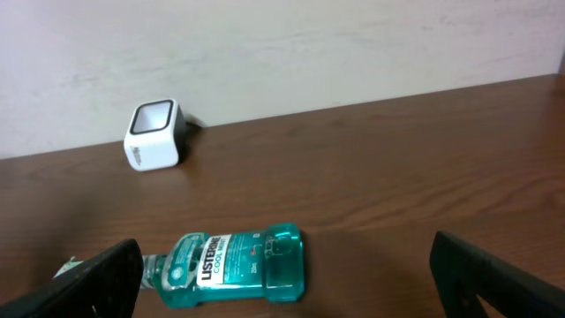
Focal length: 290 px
- If the white cube-shaped scanner drifted to the left in the image, would it gain clearance from the mouthwash bottle at x=242, y=265?
- yes
- Scanning the photo bottom row first and moving up, which gets encountered later, the mouthwash bottle at x=242, y=265 or the white cube-shaped scanner?
- the white cube-shaped scanner
- If the mouthwash bottle at x=242, y=265 and the white cube-shaped scanner traded places, would the mouthwash bottle at x=242, y=265 end up to the left or right of the white cube-shaped scanner?
- left
- If a torch held at the camera lights two identical objects, which ends up lit more strongly, the white cube-shaped scanner or the mouthwash bottle at x=242, y=265?
- the mouthwash bottle
- A time-of-flight sensor at the camera times light round trips. Which gives the shorter round trip: the white cube-shaped scanner or the mouthwash bottle at x=242, y=265?
- the mouthwash bottle
